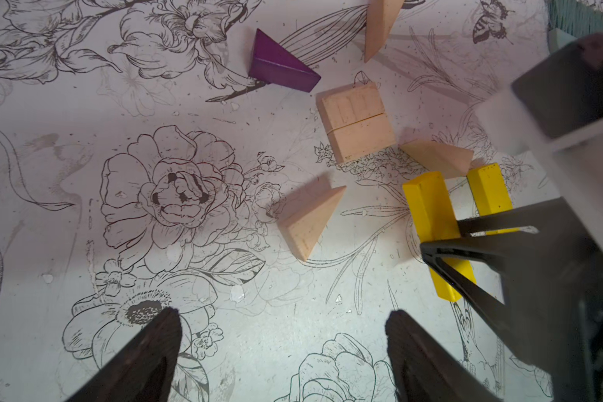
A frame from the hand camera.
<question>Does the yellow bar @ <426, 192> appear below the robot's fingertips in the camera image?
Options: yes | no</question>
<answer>no</answer>
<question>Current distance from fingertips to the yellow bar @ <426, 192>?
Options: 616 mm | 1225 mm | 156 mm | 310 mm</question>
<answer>156 mm</answer>
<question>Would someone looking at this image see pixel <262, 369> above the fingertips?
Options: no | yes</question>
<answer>no</answer>
